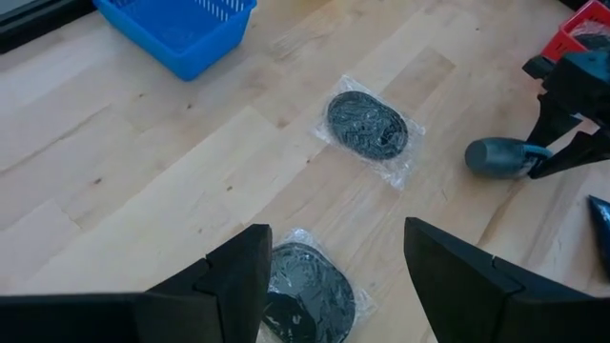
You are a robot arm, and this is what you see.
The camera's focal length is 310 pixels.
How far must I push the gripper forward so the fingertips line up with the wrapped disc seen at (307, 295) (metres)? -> 0.119 m
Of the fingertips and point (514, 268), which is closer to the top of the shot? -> the fingertips
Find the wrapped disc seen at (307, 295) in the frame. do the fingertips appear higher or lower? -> higher
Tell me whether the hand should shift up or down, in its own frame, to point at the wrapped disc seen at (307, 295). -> down
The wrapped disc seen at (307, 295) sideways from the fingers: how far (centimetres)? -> left 1.1 cm
